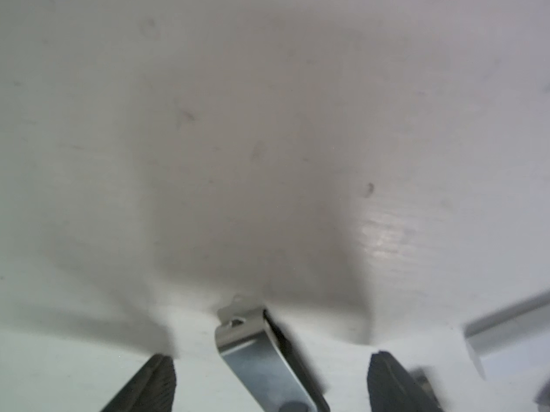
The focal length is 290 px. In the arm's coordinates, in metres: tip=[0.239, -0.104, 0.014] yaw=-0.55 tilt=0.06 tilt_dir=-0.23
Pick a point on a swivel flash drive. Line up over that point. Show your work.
Swivel flash drive: pixel (274, 383)
Going straight down, the gripper lands at: (276, 367)
Error right in the image ~ 0.000 m
Error up in the image ~ -0.005 m
Image right, in the arm's axes = (cos(yaw), sin(yaw)) = (cos(-0.55), sin(-0.55)) = (0.853, -0.523)
Image up, in the arm's axes = (-sin(yaw), cos(yaw)) = (0.523, 0.853)
Move = error right * image right + error up * image up = 0.000 * (0.853, -0.523) + (-0.005) * (0.523, 0.853) = (-0.003, -0.004) m
Goal = tip + move = (0.239, -0.104) + (-0.003, -0.004) = (0.236, -0.108) m
Length of the move = sqrt((-0.003)**2 + (-0.004)**2) = 0.005 m
Lined up to begin with (within 0.02 m)? 0.005 < 0.02, so yes
